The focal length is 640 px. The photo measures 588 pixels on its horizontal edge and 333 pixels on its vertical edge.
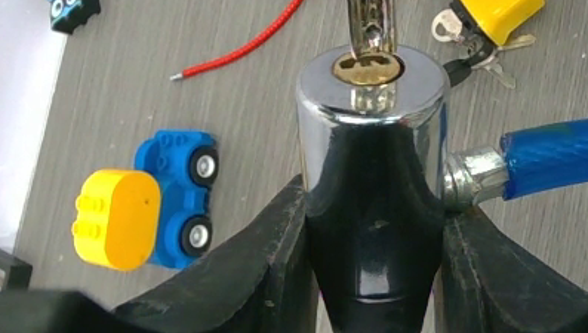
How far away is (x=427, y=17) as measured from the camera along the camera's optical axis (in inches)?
14.52

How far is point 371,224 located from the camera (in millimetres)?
104

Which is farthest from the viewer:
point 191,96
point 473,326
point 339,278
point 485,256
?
point 191,96

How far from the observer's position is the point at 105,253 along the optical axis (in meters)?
0.420

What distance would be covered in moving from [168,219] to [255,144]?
77mm

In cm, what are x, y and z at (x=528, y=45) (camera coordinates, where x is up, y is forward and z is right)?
(6.5, 32.5, 12.5)

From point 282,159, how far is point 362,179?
13.15 inches

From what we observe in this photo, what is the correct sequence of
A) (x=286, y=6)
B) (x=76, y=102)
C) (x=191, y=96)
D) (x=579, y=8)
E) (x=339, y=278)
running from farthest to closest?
1. (x=76, y=102)
2. (x=191, y=96)
3. (x=286, y=6)
4. (x=579, y=8)
5. (x=339, y=278)

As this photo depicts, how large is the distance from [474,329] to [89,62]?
569 millimetres

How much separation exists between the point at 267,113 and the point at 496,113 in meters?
0.168

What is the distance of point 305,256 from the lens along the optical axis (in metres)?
0.110

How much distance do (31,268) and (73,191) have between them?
85mm

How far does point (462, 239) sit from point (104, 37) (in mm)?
528

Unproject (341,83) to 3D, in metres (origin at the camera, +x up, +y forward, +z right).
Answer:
(0.013, 0.098, 0.008)

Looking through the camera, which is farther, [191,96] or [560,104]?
[191,96]

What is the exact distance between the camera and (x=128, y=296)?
20.59 inches

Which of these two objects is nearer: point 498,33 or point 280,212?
point 280,212

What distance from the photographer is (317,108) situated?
9.5 cm

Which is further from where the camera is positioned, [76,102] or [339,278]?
[76,102]

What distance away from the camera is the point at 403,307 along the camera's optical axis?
4.58 inches

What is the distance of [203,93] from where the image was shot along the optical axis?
48.9 cm

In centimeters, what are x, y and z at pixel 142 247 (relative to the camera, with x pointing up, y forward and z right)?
(-5.2, 43.9, -9.6)

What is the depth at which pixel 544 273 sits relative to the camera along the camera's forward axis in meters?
0.086
